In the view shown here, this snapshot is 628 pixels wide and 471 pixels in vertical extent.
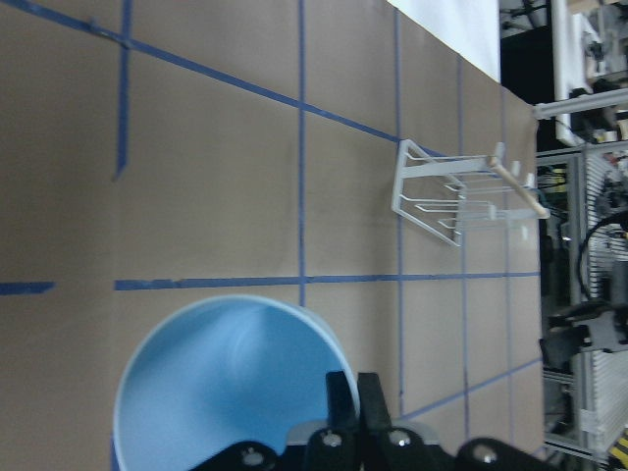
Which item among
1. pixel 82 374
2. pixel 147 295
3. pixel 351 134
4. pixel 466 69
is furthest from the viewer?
pixel 466 69

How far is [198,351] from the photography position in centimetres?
19.0

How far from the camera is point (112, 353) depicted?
41.5 cm

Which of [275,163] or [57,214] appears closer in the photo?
[57,214]

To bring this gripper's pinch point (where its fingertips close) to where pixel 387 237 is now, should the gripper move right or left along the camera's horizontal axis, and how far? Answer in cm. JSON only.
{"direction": "right", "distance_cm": 8.9}

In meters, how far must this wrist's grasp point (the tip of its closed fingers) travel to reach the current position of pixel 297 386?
0.052

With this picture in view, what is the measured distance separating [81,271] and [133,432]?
284mm

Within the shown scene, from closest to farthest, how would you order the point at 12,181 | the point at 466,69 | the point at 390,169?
the point at 12,181 < the point at 390,169 < the point at 466,69

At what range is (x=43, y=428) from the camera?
1.242 ft

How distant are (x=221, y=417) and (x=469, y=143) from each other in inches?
28.62

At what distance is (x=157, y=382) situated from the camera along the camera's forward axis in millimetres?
172

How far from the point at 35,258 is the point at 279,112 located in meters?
0.304

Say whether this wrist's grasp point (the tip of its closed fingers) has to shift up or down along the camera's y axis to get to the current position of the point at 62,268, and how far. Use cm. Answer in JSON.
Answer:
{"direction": "up", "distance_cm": 3.1}

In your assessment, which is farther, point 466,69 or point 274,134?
point 466,69

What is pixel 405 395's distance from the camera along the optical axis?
66.3cm

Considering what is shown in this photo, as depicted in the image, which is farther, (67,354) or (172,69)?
(172,69)

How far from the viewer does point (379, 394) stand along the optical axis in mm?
140

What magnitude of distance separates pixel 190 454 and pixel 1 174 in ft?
1.031

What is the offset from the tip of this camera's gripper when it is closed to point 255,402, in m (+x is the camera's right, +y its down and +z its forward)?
(-0.040, 0.017, 0.046)

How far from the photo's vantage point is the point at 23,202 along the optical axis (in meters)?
0.377

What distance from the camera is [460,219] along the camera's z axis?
75.9 centimetres

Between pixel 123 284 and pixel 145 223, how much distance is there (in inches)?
2.41

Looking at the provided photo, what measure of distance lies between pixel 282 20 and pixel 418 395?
55.4 cm

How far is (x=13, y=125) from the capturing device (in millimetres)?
374

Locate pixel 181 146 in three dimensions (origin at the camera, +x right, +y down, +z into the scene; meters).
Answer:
(-0.139, -0.093, 0.467)

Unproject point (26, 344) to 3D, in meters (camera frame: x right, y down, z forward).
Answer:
(-0.239, 0.089, 0.374)

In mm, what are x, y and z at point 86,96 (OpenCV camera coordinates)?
(-208, -127, 411)
